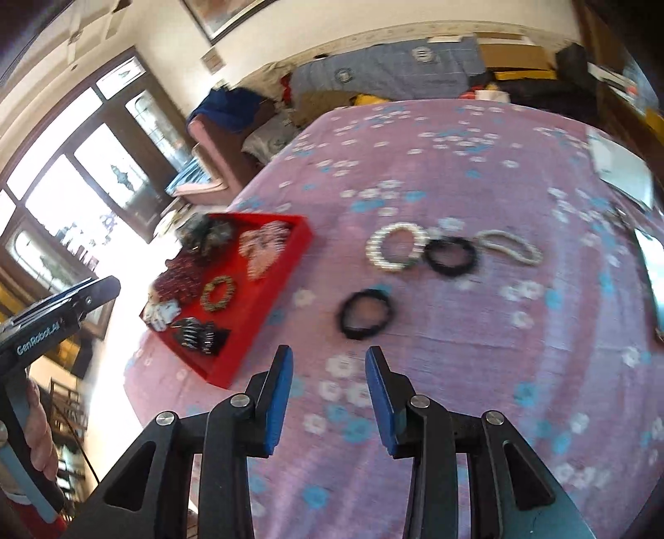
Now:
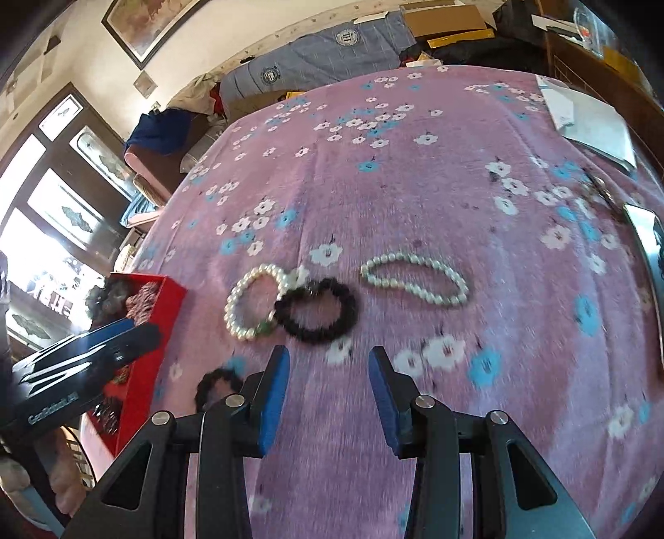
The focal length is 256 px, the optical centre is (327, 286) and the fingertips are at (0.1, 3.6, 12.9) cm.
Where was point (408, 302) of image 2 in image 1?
[507, 259]
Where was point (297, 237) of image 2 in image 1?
[425, 210]
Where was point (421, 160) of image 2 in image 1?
[508, 177]
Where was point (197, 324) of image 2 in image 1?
[331, 259]
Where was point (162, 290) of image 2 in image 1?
[300, 226]
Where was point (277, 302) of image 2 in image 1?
[421, 247]
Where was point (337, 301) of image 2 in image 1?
[466, 252]
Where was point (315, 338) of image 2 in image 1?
[449, 273]
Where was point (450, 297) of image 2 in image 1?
[533, 260]
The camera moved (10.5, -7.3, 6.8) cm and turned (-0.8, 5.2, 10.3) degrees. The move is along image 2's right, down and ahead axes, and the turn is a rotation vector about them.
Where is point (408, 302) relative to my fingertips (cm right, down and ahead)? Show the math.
In image 1: (507, 259)
Lens distortion: too large to triangulate
Depth ≈ 16.3 cm
Right of the camera ≈ 5.4 cm
Down from the camera ≈ 1.0 cm
From the fingertips = (right, down, depth) - fingertips = (5.4, 1.0, 16.3) - (0.1, 3.6, 12.9) = (5.3, -2.6, 3.4) cm
Would closing now pinch that exact spot? no
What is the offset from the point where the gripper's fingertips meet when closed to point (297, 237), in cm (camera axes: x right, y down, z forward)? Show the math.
In image 1: (425, 210)
Lens distortion: too large to triangulate
Depth ≈ 23.4 cm
Right of the camera = (x - centre x) × depth / focal length = (297 - 327) × 23.4 / 256 = -2.7 cm
Down from the camera = (y - centre y) × depth / focal length = (237 - 286) × 23.4 / 256 = -4.5 cm
From the fingertips = (right, down, depth) - fingertips = (-2.7, -4.5, 23.4) - (0.1, 3.6, 12.9) = (-2.8, -8.1, 10.5) cm
Would closing now pinch that exact spot? no
